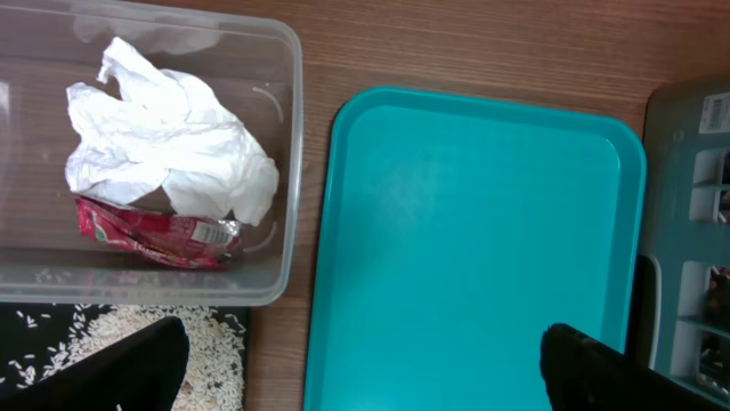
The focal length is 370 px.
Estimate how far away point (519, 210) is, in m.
0.357
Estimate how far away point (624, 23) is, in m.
0.366
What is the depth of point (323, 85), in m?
0.336
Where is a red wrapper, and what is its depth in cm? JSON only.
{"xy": [184, 241], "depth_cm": 30.7}
